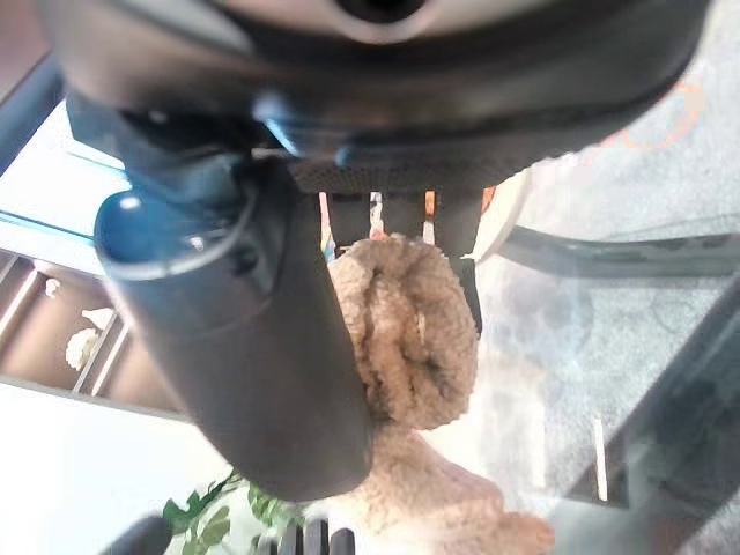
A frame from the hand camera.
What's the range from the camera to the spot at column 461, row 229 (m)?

0.109

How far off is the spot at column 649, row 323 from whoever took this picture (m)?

0.590

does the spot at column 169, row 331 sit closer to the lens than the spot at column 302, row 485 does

yes

